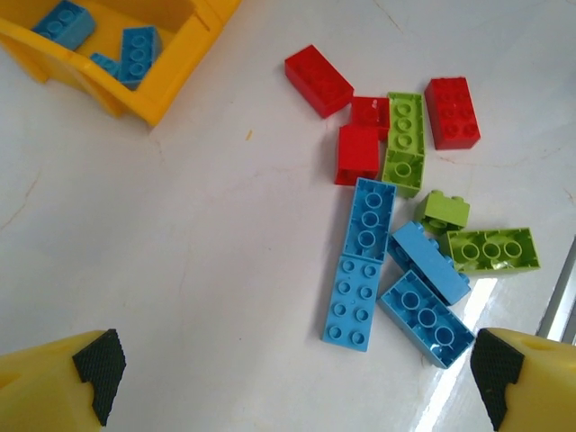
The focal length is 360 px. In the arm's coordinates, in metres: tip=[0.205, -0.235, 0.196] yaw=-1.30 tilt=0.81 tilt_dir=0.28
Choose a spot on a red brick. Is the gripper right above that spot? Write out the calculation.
Red brick: pixel (318, 79)
Where the gripper would land: (298, 348)
Offset right in the image ≈ 0.024 m
Offset up in the image ≈ 0.224 m
Image right, in the arm's axes = (cos(yaw), sin(yaw)) = (cos(-1.30), sin(-1.30)) = (0.267, -0.964)
Image up, in the arm's axes = (-sin(yaw), cos(yaw)) = (0.964, 0.267)
Move = offset right × image right + offset up × image up = 0.024 × (0.267, -0.964) + 0.224 × (0.964, 0.267) = (0.222, 0.037) m
New position = tip + move = (0.205, -0.235) + (0.222, 0.037) = (0.427, -0.198) m
Distance to move = √(0.222² + 0.037²) = 0.225 m
Lined up (within 0.02 m)? 0.225 ≥ 0.02, so no
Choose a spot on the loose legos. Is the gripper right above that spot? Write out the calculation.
Loose legos: pixel (369, 216)
Where the gripper would land: (298, 348)
Offset right in the image ≈ 0.058 m
Offset up in the image ≈ 0.096 m
Image right, in the arm's axes = (cos(yaw), sin(yaw)) = (cos(-1.30), sin(-1.30)) = (0.267, -0.964)
Image up, in the arm's axes = (-sin(yaw), cos(yaw)) = (0.964, 0.267)
Move = offset right × image right + offset up × image up = 0.058 × (0.267, -0.964) + 0.096 × (0.964, 0.267) = (0.108, -0.030) m
New position = tip + move = (0.205, -0.235) + (0.108, -0.030) = (0.313, -0.265) m
Distance to move = √(0.108² + (-0.030)²) = 0.112 m
Lined up (within 0.02 m)? 0.112 ≥ 0.02, so no
